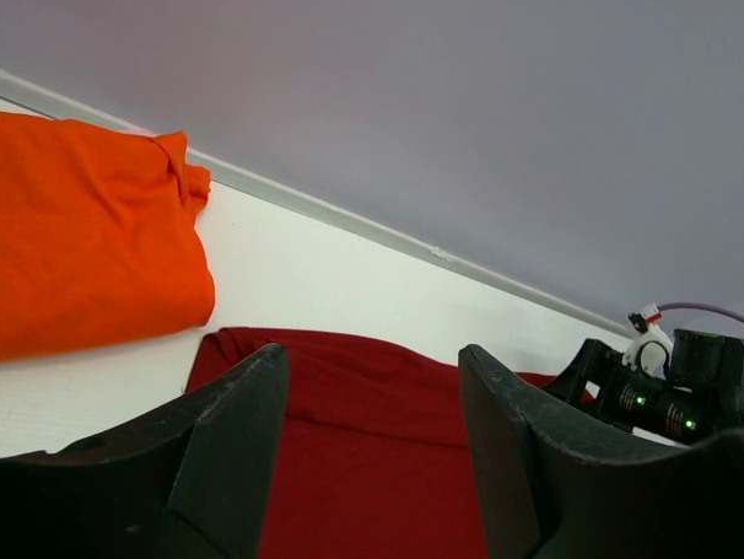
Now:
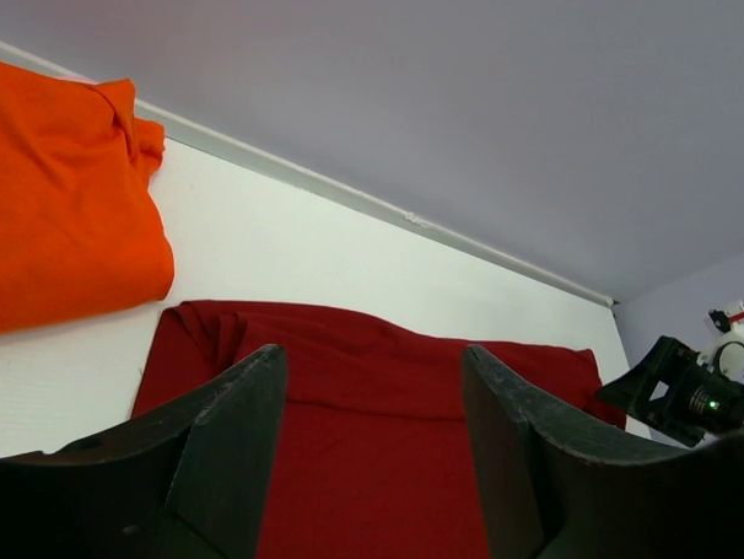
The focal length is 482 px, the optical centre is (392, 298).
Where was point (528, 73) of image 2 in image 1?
[544, 117]
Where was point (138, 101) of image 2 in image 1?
[191, 150]
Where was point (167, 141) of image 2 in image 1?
[213, 184]
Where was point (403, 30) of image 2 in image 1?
[425, 81]
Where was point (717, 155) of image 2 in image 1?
[738, 190]
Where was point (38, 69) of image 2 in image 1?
[106, 124]
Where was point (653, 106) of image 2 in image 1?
[669, 144]
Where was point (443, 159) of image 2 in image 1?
[466, 197]
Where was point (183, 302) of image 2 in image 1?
[222, 329]
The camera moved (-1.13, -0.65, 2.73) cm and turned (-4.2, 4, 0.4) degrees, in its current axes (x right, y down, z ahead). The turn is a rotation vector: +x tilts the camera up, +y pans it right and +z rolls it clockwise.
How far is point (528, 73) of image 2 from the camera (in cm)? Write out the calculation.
Match in image 1: (544, 117)
Lens distortion: small
Without the rotation = (544, 117) rotated by (4.2, -4, -0.4) degrees = (510, 79)
Disparity in x = 510 - 528 = -18 px
Pixels from centre = 510 - 392 = 118 px
Depth = (focal length × move right - pixels from centre × move ahead) / disparity = (482 × (-1.13) - 118 × 2.73) / (-18) = (-544.66 - 322.14) / (-18) = -866.8 / (-18) = 48.2 cm
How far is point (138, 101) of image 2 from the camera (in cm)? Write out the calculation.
Match in image 1: (191, 150)
Lens distortion: small
Without the rotation = (191, 150) rotated by (4.2, -4, -0.4) degrees = (143, 106)
Disparity in x = 143 - 138 = 5 px, too small to triangulate
Estimated depth ≈ 48.8 cm
